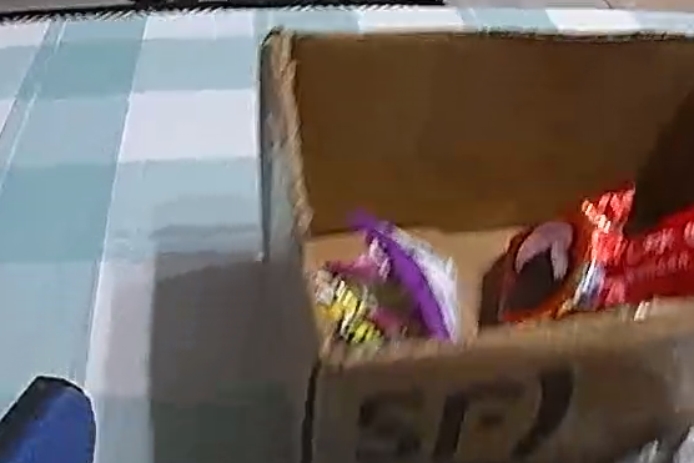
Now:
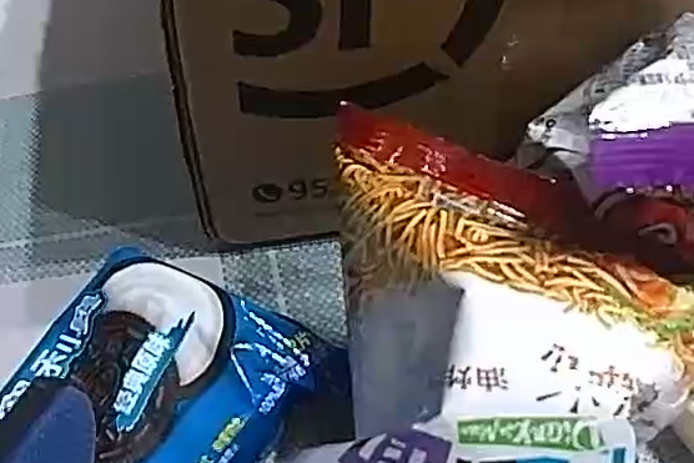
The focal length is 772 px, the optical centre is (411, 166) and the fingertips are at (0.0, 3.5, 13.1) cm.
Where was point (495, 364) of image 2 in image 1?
out of view
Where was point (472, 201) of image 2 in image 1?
out of view
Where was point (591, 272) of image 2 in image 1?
out of view
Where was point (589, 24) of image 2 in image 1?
[618, 425]
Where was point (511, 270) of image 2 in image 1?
out of view
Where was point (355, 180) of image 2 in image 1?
out of view
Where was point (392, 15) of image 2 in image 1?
[474, 440]
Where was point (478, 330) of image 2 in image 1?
out of view
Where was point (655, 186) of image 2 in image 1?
out of view
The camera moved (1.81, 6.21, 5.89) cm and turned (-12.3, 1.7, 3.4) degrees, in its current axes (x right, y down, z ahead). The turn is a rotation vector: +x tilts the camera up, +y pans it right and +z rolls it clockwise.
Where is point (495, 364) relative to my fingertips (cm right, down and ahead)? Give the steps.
Same point in image 1: out of view, so can't triangulate
Estimated depth: about 11.9 cm
Right of the camera = (x - centre x) * depth / focal length = (495 - 411) * 11.9 / 772 = 1.3 cm
Down from the camera = (y - centre y) * depth / focal length = (364 - 166) * 11.9 / 772 = 3.1 cm
Offset = (right, down, depth) - fingertips = (1.3, 3.1, 11.9) - (0.0, 3.5, 13.1) = (1.3, -0.4, -1.2) cm
Between the fingers? yes
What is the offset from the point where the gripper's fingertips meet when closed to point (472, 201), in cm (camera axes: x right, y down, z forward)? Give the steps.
Same point in image 1: out of view, so can't triangulate
Estimated depth: about 15.2 cm
Right of the camera = (x - centre x) * depth / focal length = (472 - 411) * 15.2 / 772 = 1.2 cm
Down from the camera = (y - centre y) * depth / focal length = (201 - 166) * 15.2 / 772 = 0.7 cm
Offset = (right, down, depth) - fingertips = (1.2, 0.7, 15.2) - (0.0, 3.5, 13.1) = (1.2, -2.8, 2.1) cm
Between the fingers? no
